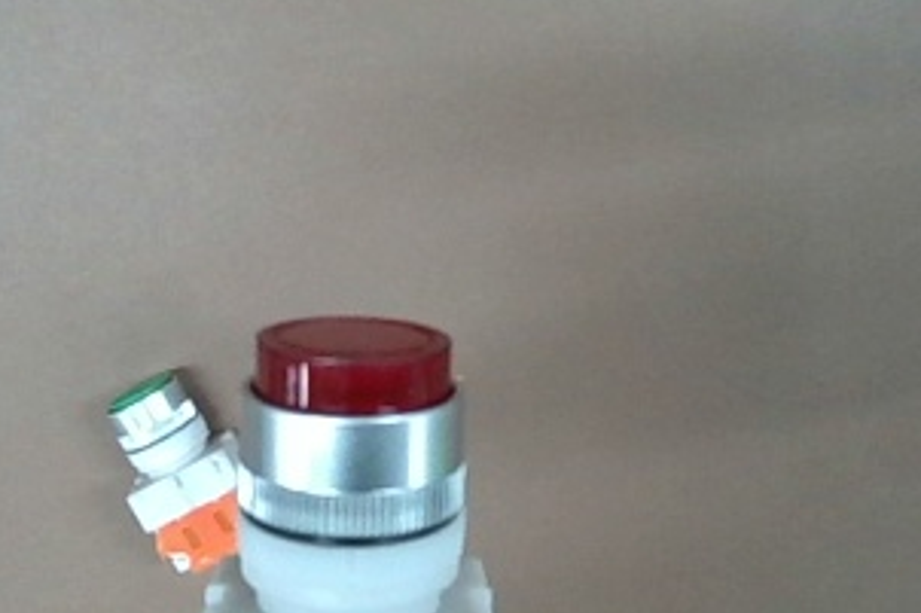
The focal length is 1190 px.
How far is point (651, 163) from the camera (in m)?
0.403
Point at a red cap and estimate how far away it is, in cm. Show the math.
Pixel: (330, 367)
Opposite edges: (257, 365), (449, 365)
Apparent size = 449 - 257 = 192 px
Real size ≈ 2.3 cm
Distance = focal length × real size / apparent size = 1190 × 2.3 / 192 = 14.3 cm
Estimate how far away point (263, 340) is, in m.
0.146
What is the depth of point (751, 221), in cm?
41.0
